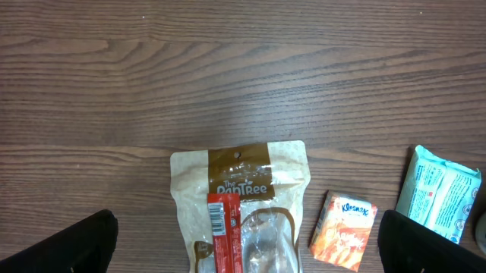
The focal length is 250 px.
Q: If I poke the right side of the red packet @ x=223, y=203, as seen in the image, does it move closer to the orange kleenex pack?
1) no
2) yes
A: 1) no
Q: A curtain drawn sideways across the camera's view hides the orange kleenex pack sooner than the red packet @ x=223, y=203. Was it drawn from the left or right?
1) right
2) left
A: 1) right
